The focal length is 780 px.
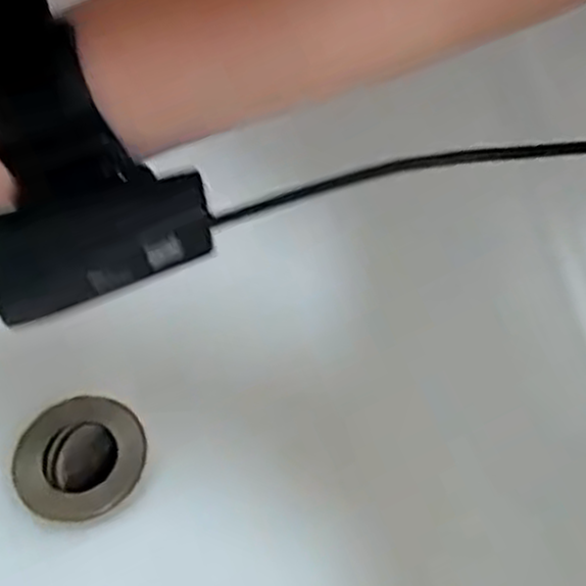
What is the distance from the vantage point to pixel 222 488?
373 mm

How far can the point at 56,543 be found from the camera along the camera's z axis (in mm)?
365

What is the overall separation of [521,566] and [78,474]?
219mm

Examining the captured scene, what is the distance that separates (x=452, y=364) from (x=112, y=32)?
17.3cm

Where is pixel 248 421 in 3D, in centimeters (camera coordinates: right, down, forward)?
(-2.0, 5.9, 38.6)

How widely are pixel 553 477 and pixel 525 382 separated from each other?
3.6cm

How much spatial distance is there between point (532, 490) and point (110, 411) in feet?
0.72

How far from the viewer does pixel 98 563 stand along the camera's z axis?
360 mm

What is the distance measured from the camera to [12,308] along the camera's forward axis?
244 mm

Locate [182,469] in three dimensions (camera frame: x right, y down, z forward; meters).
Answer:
(-0.051, 0.079, 0.382)

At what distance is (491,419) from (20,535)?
21.3 cm

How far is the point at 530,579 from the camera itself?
25.3 cm

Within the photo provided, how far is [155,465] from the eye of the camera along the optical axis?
0.39 m

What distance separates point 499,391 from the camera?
29.2cm

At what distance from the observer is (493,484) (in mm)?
277

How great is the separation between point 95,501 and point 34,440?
0.142 feet

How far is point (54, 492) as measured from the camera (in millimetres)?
386

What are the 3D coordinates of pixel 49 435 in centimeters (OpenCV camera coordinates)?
(-11.7, 6.6, 39.9)
